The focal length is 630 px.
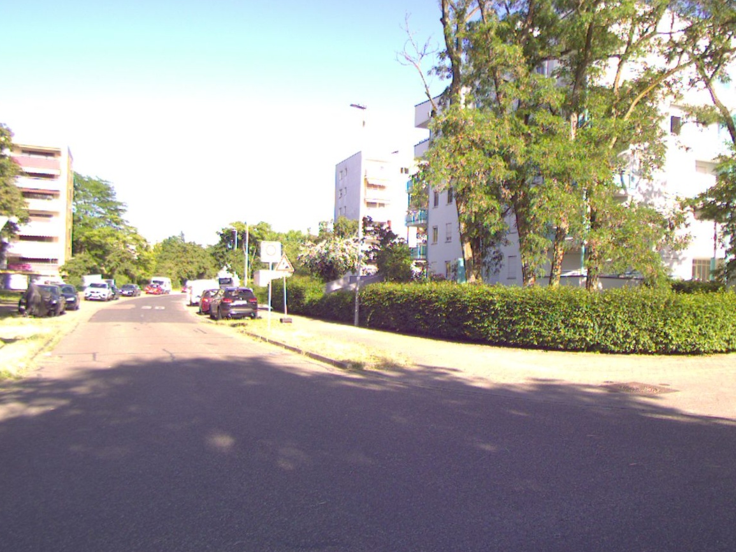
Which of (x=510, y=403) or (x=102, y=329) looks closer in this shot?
(x=510, y=403)

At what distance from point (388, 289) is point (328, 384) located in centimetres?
1234

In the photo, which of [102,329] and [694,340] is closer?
[694,340]

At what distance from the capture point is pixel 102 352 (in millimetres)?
14388

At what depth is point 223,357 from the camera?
1358 centimetres

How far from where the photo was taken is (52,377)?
424 inches

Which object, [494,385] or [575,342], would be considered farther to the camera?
[575,342]

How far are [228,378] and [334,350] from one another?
4.41m

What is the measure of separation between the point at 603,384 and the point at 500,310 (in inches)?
240

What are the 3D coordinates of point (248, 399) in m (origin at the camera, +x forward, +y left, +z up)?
(8.60, 1.61, -1.62)

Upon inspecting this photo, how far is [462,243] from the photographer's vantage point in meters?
23.1

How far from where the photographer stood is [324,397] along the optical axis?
8904mm

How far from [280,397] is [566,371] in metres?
6.13

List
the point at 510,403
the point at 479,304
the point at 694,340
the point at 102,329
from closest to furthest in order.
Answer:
the point at 510,403 < the point at 694,340 < the point at 479,304 < the point at 102,329

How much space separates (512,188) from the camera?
23.0m

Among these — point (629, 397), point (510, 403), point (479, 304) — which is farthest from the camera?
point (479, 304)

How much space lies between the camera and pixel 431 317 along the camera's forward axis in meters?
19.6

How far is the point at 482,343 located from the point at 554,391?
6.57 metres

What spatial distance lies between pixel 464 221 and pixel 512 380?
38.1 feet

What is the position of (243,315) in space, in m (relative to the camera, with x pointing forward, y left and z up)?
(27.53, 5.36, -1.69)

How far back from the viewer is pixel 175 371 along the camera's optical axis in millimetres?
11247

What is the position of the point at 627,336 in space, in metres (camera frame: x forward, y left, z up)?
(15.18, -6.40, -1.43)

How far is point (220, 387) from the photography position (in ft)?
31.4
